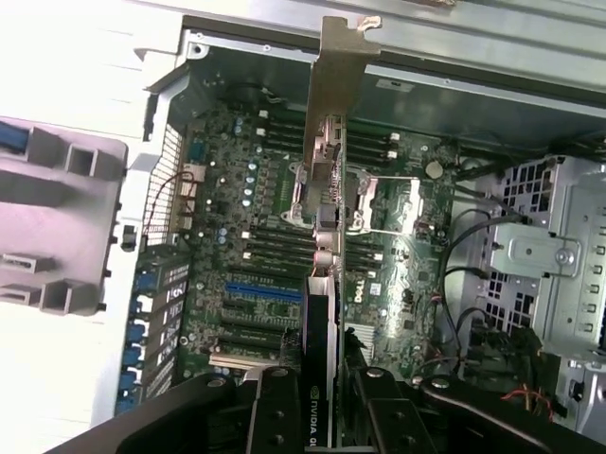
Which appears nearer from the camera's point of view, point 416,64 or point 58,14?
point 416,64

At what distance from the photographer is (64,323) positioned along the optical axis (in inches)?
17.00

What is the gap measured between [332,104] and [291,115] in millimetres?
289

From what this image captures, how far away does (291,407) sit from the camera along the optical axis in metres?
0.09

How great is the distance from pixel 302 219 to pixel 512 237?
0.21m

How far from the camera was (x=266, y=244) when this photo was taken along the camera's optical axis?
42.2cm

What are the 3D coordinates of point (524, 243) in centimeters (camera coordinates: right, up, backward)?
(21.3, -1.2, -35.5)

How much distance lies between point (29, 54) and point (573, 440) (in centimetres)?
57.4

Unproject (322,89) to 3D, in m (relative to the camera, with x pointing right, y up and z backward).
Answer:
(0.008, 0.053, -0.138)

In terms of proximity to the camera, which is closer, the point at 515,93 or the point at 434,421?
the point at 434,421

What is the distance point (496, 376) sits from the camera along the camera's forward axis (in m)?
0.36

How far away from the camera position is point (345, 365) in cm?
12.4

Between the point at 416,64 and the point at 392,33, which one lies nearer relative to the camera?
the point at 416,64

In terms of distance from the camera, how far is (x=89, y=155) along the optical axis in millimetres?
399

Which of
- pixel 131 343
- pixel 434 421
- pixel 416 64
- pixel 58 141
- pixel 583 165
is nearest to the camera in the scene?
pixel 434 421

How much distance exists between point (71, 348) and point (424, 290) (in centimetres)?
41.8

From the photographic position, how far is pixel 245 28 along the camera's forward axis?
0.892 feet

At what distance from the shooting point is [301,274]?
42.3 centimetres

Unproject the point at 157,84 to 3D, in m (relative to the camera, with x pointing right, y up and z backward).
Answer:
(-0.108, 0.110, -0.277)

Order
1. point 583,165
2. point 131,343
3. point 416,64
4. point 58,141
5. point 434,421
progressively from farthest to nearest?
1. point 58,141
2. point 583,165
3. point 131,343
4. point 416,64
5. point 434,421

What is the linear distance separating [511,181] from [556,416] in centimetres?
24.7

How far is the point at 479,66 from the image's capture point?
450 mm

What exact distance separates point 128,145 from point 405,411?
0.44m
